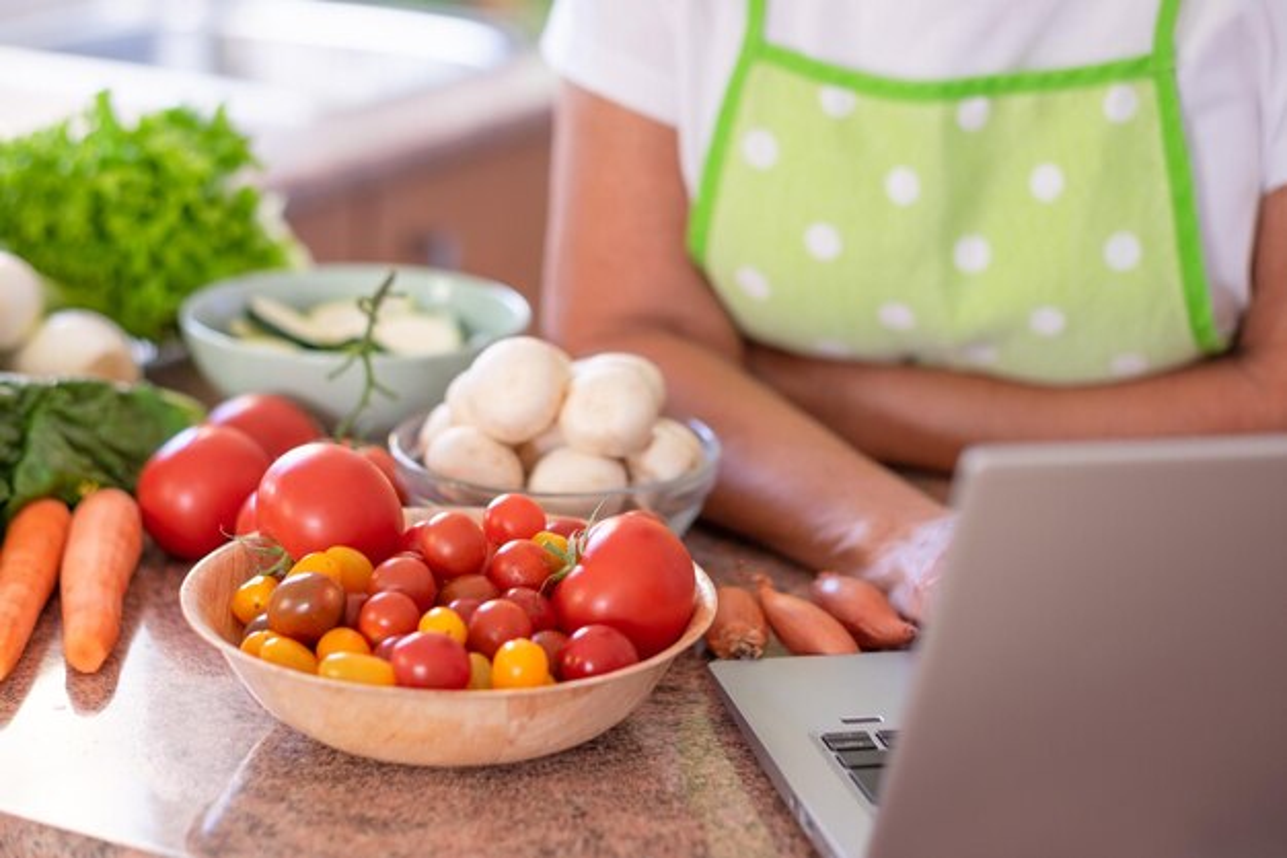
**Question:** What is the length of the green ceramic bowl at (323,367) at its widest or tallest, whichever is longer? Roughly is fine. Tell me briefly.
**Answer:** I'd say 0.2m.

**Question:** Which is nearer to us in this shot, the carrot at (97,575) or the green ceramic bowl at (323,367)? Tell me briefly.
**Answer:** The carrot is closer to the camera.

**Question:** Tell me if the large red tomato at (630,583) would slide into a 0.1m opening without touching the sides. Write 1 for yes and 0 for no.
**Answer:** 1

